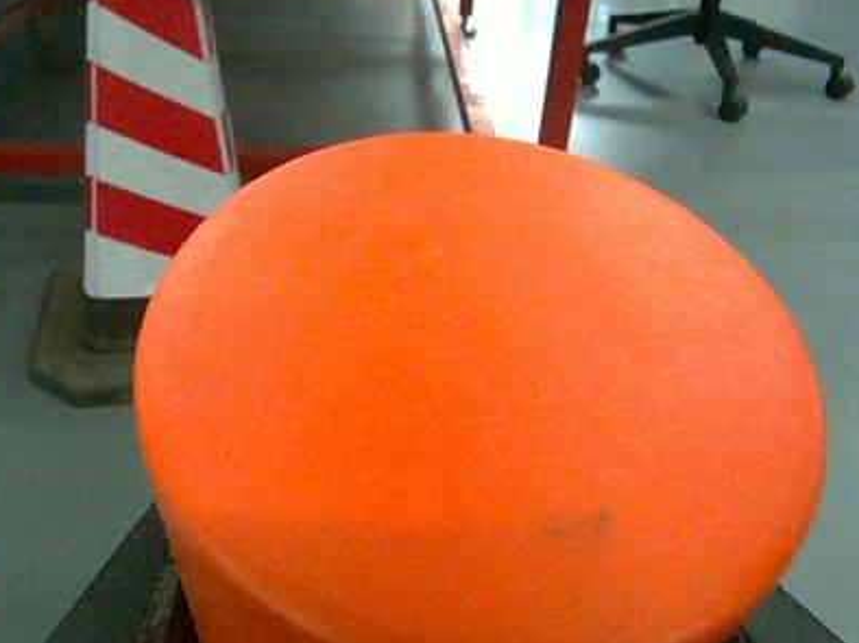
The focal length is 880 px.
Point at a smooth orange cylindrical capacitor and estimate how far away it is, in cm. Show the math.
Pixel: (478, 450)
Edges: (149, 475), (825, 475)
Apparent size = 825 − 149 = 676 px
Real size ≈ 4.7 cm
Depth = focal length × real size / apparent size = 880 × 4.7 / 676 = 6.1 cm
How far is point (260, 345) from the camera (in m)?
0.063
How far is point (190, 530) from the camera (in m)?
0.061
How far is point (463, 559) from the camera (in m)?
0.059
